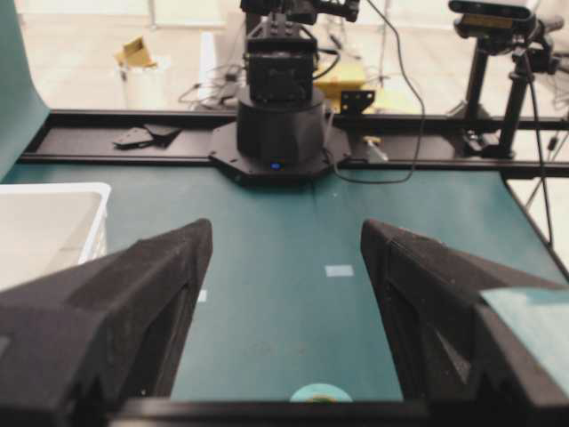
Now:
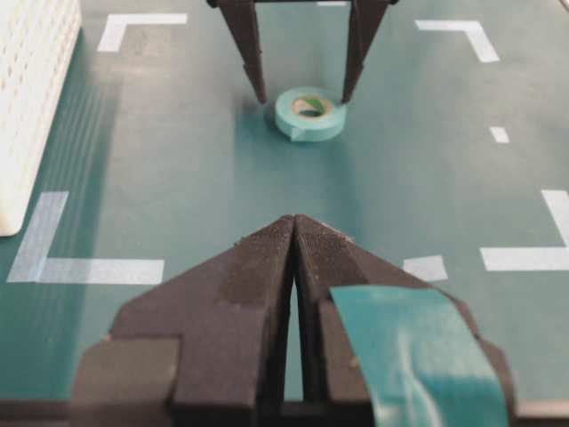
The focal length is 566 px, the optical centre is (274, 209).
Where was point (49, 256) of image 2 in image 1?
out of view
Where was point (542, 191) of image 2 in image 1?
out of view
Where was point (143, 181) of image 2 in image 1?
out of view
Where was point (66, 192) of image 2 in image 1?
out of view
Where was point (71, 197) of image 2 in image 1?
out of view
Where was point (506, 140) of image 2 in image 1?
out of view
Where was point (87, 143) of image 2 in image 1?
out of view
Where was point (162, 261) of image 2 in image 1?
out of view
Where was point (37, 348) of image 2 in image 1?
out of view
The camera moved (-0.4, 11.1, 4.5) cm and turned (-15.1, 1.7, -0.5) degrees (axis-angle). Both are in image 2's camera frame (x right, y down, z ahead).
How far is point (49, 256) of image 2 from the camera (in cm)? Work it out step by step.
Same point in image 1: out of view, so can't triangulate
Estimated depth: about 33.2 cm
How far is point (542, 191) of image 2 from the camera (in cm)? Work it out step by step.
Same point in image 1: out of view, so can't triangulate
Estimated depth: about 38.9 cm
